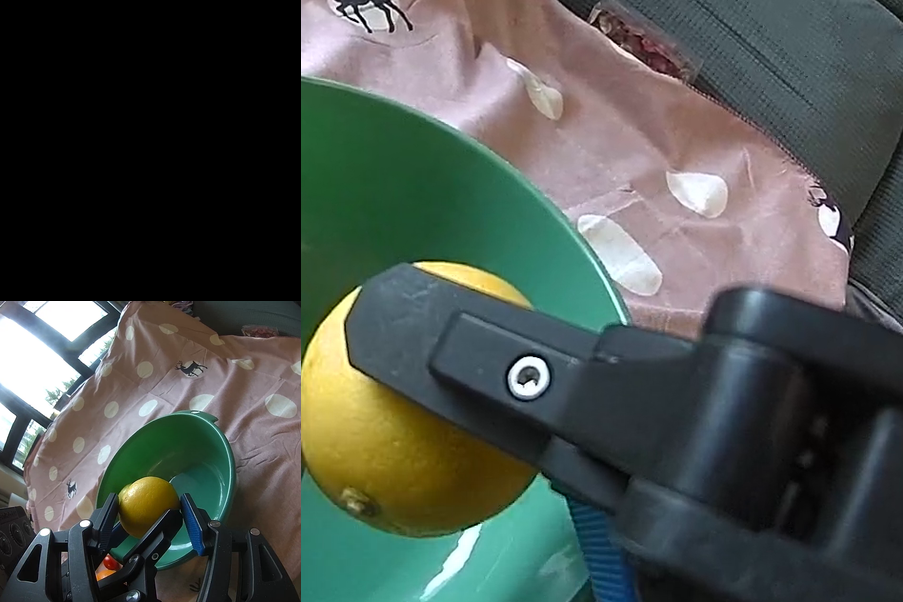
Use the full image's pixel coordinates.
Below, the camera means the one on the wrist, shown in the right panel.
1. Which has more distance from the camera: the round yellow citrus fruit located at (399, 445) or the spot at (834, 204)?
The spot at (834, 204).
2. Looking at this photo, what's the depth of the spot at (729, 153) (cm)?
Roughly 58cm.
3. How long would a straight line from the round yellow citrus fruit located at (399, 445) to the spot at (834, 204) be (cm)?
Roughly 59cm.
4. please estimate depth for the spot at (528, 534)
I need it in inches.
Roughly 6in.
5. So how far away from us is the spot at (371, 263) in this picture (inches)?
Roughly 9in.
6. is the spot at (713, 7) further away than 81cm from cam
No.
